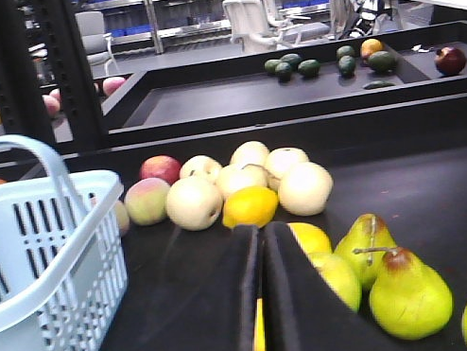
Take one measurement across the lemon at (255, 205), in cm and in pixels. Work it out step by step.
Actual span: about 8.2 cm
Edge pixels: (224, 207), (277, 205)
Span in the image = sqrt((277 - 224)^2 + (207 - 205)^2) = 53 px
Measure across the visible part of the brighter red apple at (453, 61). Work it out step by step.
Actual span: about 8.1 cm
Edge pixels: (435, 61), (466, 61)
Span in the image = 466 - 435 = 31 px
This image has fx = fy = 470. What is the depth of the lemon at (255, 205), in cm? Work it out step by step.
Distance = focal length * actual span / span in the image = 470 * 8.2 / 53 = 72.7 cm
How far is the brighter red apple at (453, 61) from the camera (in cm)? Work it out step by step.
Distance = focal length * actual span / span in the image = 470 * 8.1 / 31 = 122.8 cm
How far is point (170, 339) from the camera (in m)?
0.069
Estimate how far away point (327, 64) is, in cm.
168.7
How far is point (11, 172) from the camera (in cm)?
97.3
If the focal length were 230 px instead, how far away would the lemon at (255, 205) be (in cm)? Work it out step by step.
Distance = focal length * actual span / span in the image = 230 * 8.2 / 53 = 35.6 cm
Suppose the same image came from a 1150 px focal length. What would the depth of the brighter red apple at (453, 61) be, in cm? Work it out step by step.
Distance = focal length * actual span / span in the image = 1150 * 8.1 / 31 = 300.5 cm
